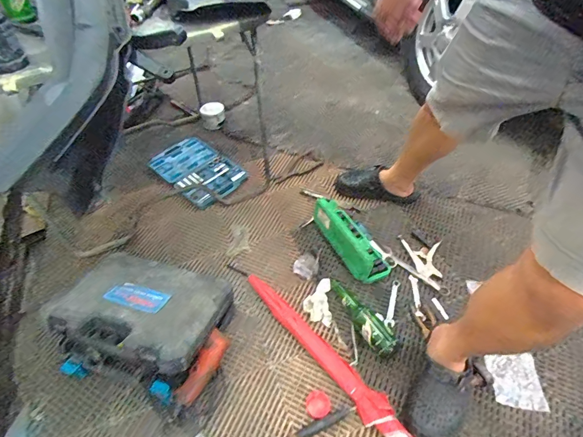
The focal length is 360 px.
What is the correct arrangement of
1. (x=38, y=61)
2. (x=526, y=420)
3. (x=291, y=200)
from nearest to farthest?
1. (x=38, y=61)
2. (x=526, y=420)
3. (x=291, y=200)

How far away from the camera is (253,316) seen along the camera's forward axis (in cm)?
101.0

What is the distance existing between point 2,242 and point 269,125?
45.05 inches

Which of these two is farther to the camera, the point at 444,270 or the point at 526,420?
the point at 444,270

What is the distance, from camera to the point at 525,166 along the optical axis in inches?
53.46

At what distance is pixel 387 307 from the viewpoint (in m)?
1.039

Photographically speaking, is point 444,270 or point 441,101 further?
point 444,270

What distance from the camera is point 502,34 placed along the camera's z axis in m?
0.589

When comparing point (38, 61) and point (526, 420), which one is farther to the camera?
point (526, 420)

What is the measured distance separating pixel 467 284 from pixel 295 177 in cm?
69.3

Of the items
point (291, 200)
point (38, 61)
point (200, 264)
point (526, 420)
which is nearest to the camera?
point (38, 61)

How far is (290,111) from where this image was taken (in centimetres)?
169.8

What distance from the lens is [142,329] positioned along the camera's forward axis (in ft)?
2.561

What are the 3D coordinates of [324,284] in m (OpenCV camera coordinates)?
(0.095, 0.194, 1.061)

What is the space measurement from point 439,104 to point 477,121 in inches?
4.08

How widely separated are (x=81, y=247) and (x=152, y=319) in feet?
1.779

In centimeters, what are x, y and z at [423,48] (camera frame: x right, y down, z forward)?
(57.3, -74.9, 161.7)

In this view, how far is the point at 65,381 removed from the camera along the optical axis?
871 millimetres

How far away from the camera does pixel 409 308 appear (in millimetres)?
1035

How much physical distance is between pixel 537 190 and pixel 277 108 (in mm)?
1075

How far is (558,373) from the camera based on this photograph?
0.937 m

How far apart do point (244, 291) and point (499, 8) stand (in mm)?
863

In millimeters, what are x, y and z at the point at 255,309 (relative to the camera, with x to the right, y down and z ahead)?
(-106, 265, 1026)
